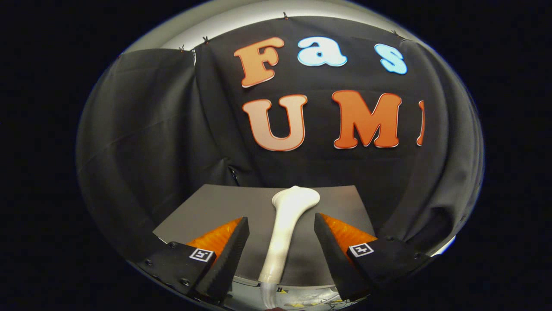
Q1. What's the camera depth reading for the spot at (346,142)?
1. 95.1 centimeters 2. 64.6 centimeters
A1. 2

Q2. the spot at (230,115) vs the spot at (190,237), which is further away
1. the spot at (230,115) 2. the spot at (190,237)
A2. 1

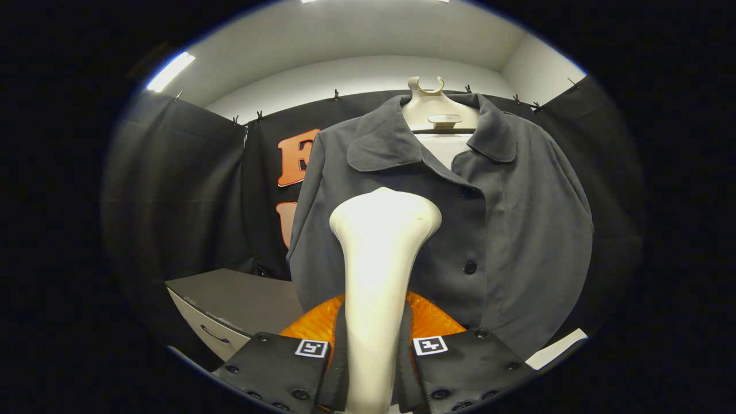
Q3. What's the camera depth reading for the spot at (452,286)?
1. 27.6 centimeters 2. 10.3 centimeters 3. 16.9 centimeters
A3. 3

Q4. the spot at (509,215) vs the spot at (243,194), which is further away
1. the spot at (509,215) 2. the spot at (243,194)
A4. 2

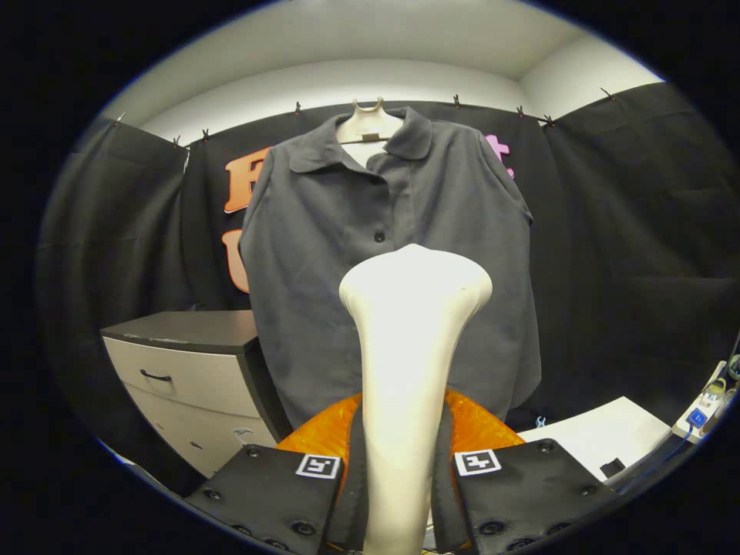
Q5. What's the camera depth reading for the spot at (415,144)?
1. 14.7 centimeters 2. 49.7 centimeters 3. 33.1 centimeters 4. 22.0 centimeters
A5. 3

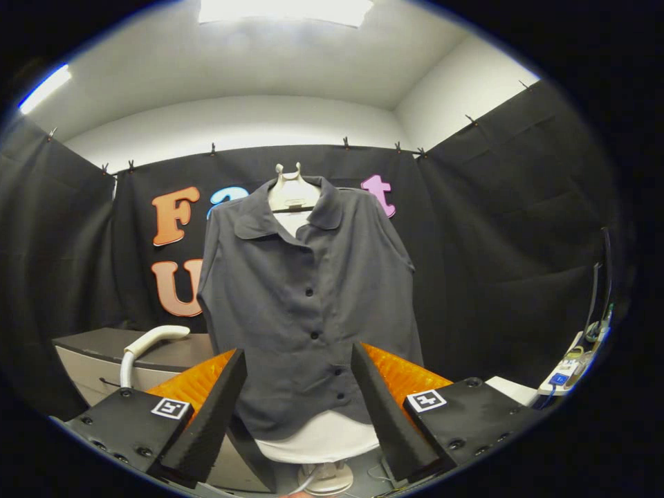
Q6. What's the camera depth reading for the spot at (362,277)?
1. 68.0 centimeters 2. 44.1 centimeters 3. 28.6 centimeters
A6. 2

